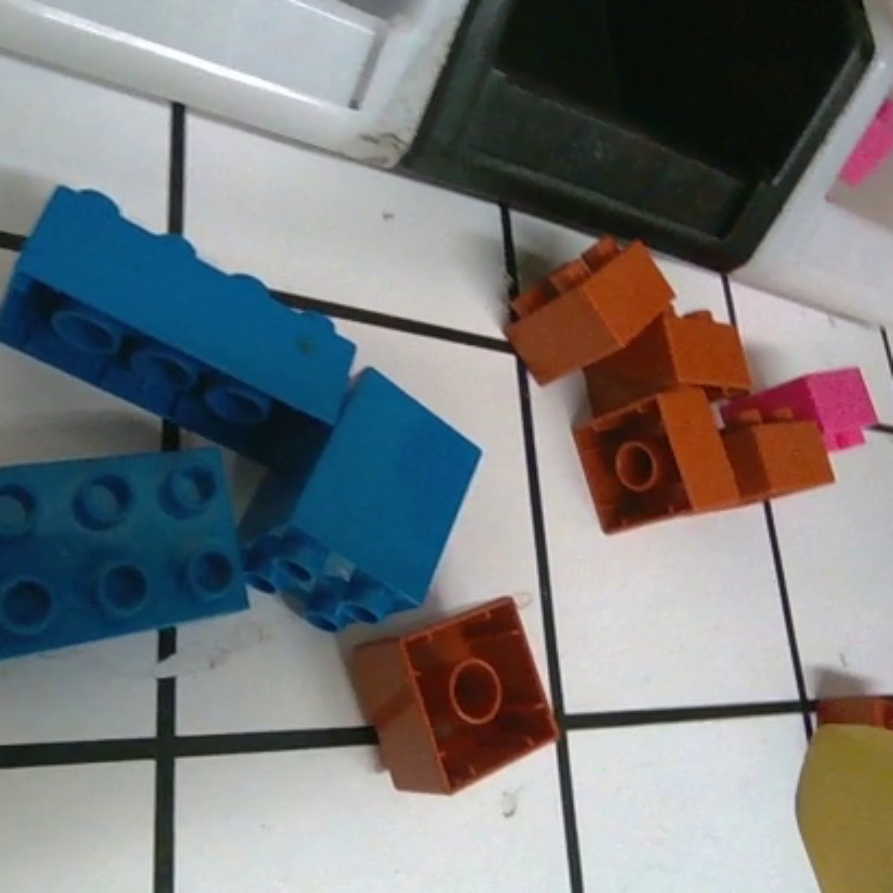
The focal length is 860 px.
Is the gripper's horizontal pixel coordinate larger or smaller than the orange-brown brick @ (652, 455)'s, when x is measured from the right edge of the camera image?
larger
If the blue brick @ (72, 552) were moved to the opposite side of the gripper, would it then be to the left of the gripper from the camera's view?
no
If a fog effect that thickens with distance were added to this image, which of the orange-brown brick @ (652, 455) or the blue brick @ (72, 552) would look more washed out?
the orange-brown brick
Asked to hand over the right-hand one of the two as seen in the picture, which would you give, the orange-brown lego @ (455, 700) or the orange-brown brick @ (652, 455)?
the orange-brown brick
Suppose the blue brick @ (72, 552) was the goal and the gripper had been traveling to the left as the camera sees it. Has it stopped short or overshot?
stopped short
